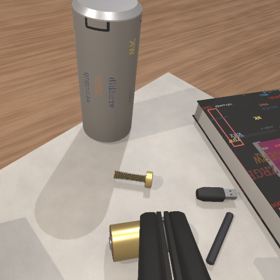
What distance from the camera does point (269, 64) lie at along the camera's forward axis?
0.429 meters

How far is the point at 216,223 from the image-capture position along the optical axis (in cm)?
22.6

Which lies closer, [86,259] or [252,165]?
[86,259]

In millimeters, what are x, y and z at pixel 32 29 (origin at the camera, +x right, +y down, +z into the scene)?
(-178, -184, 436)

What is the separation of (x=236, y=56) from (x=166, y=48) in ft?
0.387

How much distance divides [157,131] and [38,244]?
0.535 feet

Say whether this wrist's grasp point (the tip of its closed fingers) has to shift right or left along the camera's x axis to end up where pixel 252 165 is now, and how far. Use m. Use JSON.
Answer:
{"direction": "right", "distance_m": 0.096}

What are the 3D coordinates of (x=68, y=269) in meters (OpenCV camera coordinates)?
(-0.053, 0.094, 0.191)

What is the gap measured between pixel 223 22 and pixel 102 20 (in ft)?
1.405

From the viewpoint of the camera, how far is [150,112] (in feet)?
1.042

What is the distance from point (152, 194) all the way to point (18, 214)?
0.114m

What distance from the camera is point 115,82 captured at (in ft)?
0.719

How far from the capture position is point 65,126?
0.292 meters

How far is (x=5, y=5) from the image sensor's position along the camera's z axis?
0.488m

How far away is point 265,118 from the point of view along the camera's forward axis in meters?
0.293

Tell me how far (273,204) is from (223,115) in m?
0.110

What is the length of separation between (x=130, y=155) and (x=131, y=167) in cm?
1.5

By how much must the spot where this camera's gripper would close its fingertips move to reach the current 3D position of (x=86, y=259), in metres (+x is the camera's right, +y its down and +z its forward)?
(-0.049, 0.059, 0.092)

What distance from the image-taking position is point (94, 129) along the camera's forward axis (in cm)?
26.1

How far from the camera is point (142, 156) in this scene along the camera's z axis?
0.886 feet

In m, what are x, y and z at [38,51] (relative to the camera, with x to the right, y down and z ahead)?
(-0.152, -0.132, 0.391)
